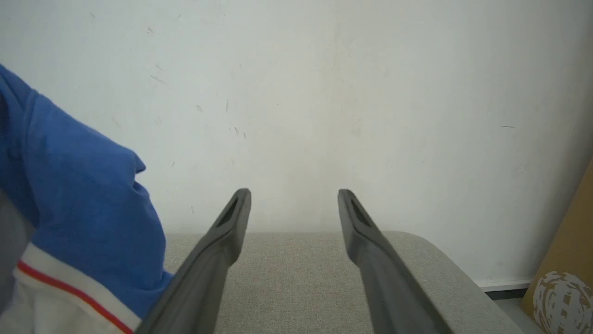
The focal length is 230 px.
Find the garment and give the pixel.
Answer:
(79, 195)

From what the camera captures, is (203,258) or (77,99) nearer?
(203,258)

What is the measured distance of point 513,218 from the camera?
60.1 centimetres

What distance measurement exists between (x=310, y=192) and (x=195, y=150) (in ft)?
0.964

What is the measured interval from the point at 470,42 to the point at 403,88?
0.159m

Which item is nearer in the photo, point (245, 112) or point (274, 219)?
point (245, 112)

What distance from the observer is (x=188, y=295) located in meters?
0.062

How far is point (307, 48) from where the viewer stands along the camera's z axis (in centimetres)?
46.5

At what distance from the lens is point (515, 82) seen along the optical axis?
1.591 feet

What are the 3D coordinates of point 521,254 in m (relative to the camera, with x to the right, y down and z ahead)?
(0.656, 0.210, 0.642)

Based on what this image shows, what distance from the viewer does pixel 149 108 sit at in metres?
0.505

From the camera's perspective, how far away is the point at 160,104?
502mm

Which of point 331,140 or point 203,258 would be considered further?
point 331,140

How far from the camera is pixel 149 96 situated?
0.496m

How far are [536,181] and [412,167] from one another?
33.8cm

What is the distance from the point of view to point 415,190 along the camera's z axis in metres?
0.574

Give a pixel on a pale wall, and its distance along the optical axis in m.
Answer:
(324, 93), 0.496 m

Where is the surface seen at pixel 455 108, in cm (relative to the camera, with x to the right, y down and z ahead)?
(35.4, -16.8, 50.5)

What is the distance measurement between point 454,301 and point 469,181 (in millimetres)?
363
